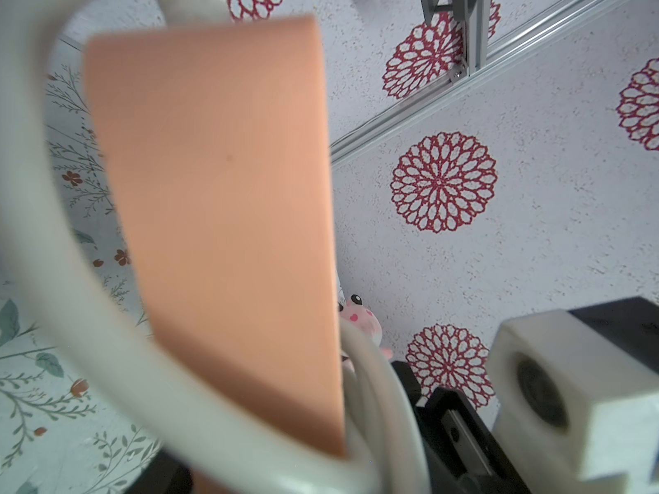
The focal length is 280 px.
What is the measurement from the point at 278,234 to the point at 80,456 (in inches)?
10.28

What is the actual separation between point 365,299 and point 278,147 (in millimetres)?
708

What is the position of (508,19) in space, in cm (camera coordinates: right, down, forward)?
(32.4, -39.2, 54.6)

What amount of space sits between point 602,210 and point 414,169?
13.18 inches

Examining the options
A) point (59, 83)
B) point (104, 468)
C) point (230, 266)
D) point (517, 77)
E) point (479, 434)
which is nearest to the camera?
point (230, 266)

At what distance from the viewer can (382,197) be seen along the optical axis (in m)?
0.723

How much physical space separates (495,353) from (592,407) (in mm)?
26

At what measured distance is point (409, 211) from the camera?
69.4 centimetres

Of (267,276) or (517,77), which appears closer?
(267,276)

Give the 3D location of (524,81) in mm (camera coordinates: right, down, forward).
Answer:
(393, -317, 610)

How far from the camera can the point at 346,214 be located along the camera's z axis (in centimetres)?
76.3

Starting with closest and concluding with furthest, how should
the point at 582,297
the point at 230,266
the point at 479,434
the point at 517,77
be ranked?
the point at 230,266
the point at 479,434
the point at 582,297
the point at 517,77

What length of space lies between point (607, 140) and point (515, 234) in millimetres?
203

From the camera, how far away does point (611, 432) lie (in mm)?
80

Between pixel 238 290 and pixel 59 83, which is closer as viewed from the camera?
pixel 238 290

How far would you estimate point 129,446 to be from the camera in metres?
0.209

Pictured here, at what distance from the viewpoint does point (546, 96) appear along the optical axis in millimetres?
594

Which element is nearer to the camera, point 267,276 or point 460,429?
point 267,276

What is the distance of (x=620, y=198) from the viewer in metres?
0.542

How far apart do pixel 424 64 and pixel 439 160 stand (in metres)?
0.193

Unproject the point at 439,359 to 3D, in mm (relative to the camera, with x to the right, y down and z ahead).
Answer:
(240, 235, 650)

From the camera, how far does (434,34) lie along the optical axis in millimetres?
517

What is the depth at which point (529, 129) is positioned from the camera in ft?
1.979
